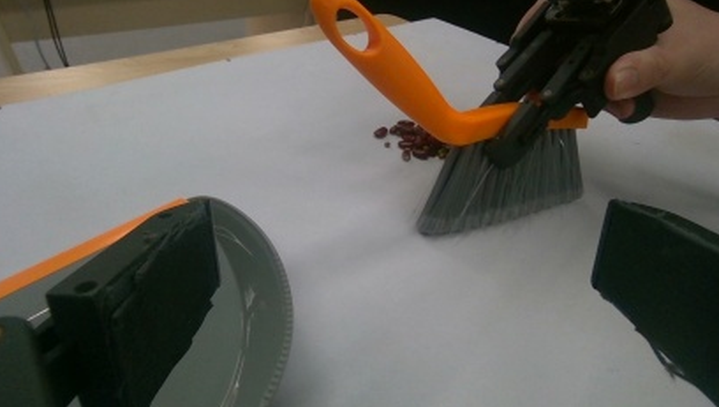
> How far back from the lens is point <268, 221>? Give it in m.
About 0.240 m from the camera.
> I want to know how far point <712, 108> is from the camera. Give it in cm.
Maybe 26.4 cm.
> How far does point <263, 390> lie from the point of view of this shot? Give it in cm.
The depth is 13.3 cm.
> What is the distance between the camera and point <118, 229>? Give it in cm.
Close to 21.8 cm.
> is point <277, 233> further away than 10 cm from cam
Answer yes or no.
Yes
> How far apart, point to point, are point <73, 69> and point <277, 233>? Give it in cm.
I get 33.2 cm.
